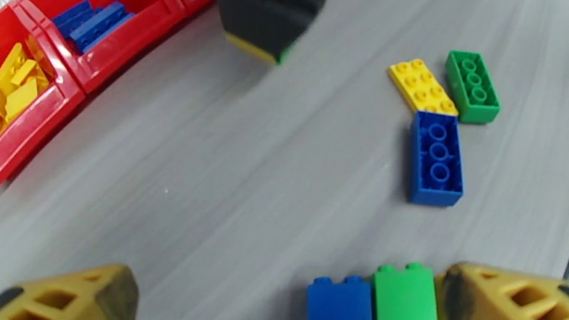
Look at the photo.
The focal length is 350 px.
Would shifting the blue brick located at 435,137 a little to the left in the picture bring it closer to the blue lego located at 339,308 there?
yes
If this shot were printed on clear film and looked at from the back, would the blue lego located at 339,308 appear on the left or right of the blue brick located at 435,137?
right
Would the blue brick located at 435,137 need a longer hook than the blue lego located at 339,308 to pull it in to the camera?
yes
To tow the yellow brick located at 423,93 closer to the centre of the photo, which side of it should the rope be tied to, left or right?
left
Which of the yellow brick located at 423,93 or the blue lego located at 339,308 would a ball rolled straight from the camera at constant speed take longer to hit, if aimed at each in turn?
the yellow brick
